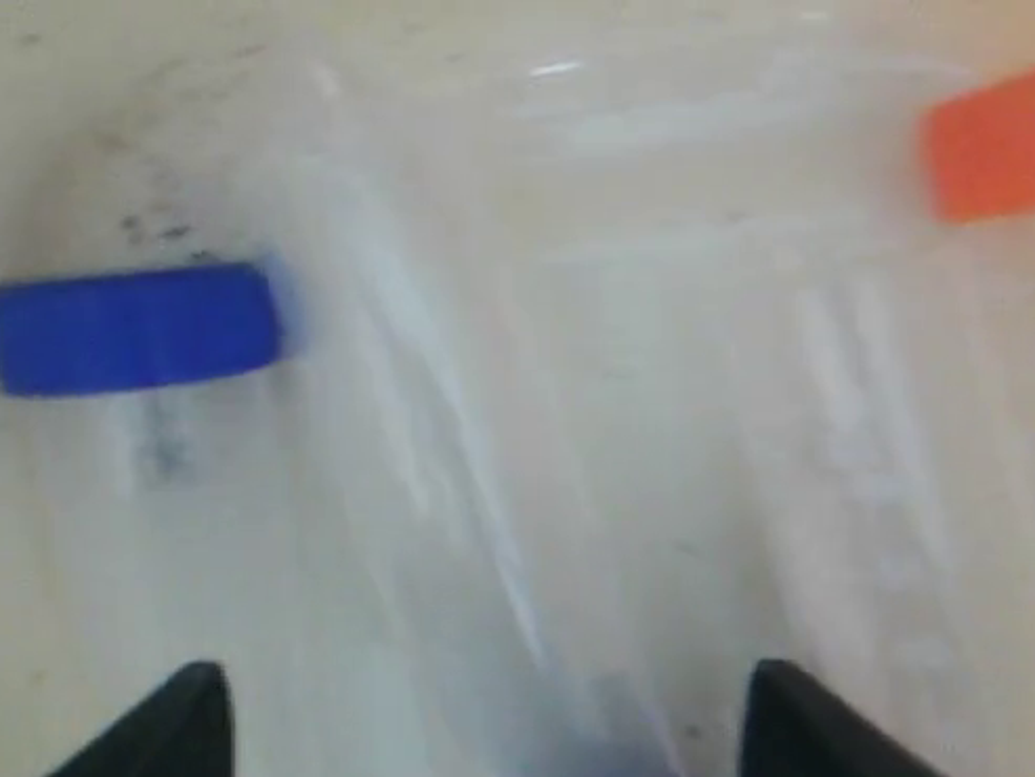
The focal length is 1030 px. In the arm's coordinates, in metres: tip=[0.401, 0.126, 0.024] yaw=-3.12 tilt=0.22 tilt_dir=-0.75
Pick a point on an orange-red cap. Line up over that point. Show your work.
Orange-red cap: at (987, 169)
Spot straight below the gripper: (510, 691)
Error right in the picture ≈ 0.050 m
Error up in the picture ≈ 0.065 m
Picture right, in the arm's axes = (cos(yaw), sin(yaw)) = (cos(-3.12), sin(-3.12)) = (-1.000, -0.022)
Picture up, in the arm's axes = (-sin(yaw), cos(yaw)) = (0.022, -1.000)
Move = error right × picture right + error up × picture up = 0.050 × (-1.000, -0.022) + 0.065 × (0.022, -1.000) = (-0.049, -0.066) m
Goal = tip + move = (0.401, 0.126) + (-0.049, -0.066) = (0.352, 0.060) m
Length of the move = √((-0.049)² + (-0.066)²) = 0.082 m
Lined up to begin with (within 0.02 m)? 0.082 ≥ 0.02, so no
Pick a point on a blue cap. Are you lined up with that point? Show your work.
Blue cap: at (194, 324)
Spot straight below the gripper: (510, 691)
Error right in the picture ≈ -0.037 m
Error up in the picture ≈ 0.046 m
Picture right, in the arm's axes = (cos(yaw), sin(yaw)) = (cos(-3.12), sin(-3.12)) = (-1.000, -0.022)
Picture up, in the arm's axes = (-sin(yaw), cos(yaw)) = (0.022, -1.000)
Move = error right × picture right + error up × picture up = -0.037 × (-1.000, -0.022) + 0.046 × (0.022, -1.000) = (0.038, -0.045) m
Goal = tip + move = (0.401, 0.126) + (0.038, -0.045) = (0.439, 0.081) m
Length of the move = √(0.038² + (-0.045)²) = 0.059 m
Lined up (within 0.02 m)? 0.059 ≥ 0.02, so no
